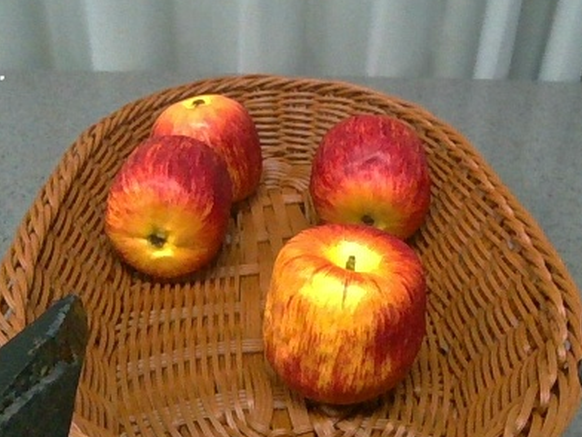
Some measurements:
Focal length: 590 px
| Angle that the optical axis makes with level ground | 34 degrees |
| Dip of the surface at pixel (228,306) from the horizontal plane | 2 degrees |
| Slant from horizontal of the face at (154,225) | 89 degrees |
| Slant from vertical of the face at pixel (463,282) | 31 degrees |
